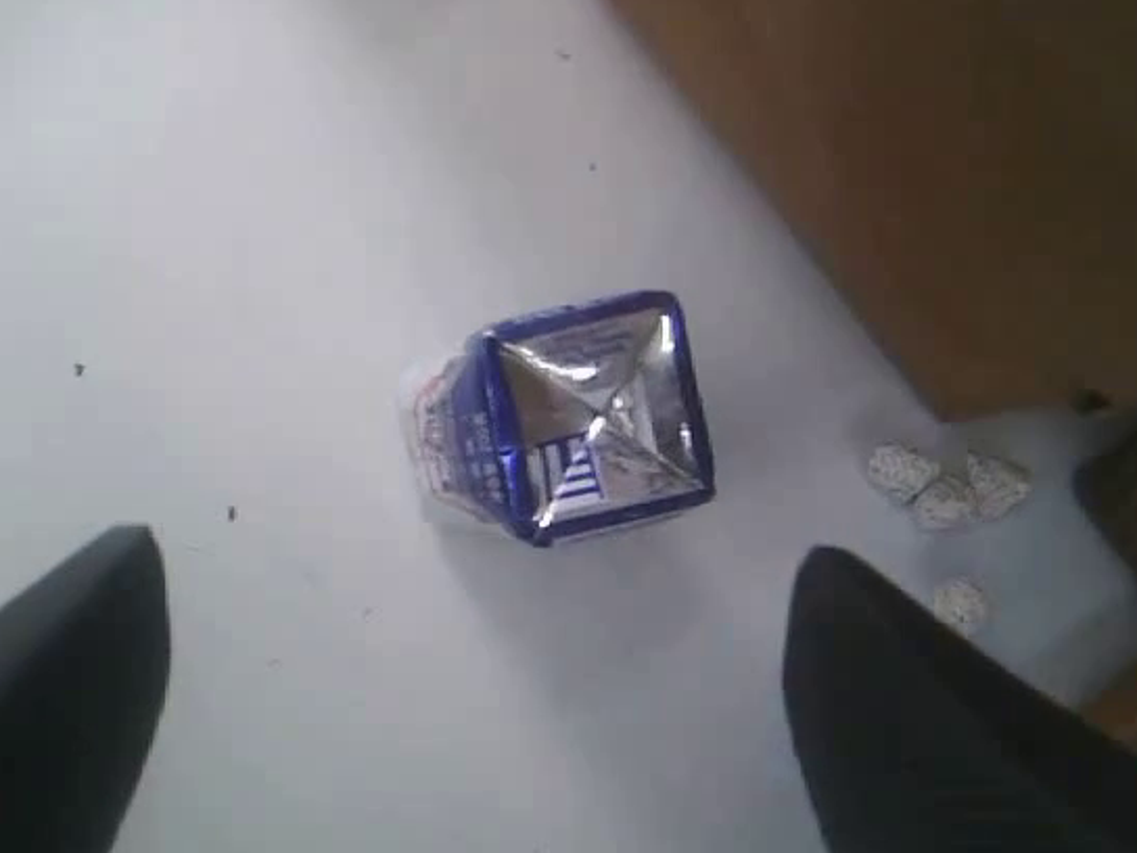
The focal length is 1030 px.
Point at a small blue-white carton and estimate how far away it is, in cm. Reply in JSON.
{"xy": [573, 423], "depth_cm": 19.7}
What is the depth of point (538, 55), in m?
0.322
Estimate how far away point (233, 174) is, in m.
0.304
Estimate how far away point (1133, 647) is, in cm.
32.0
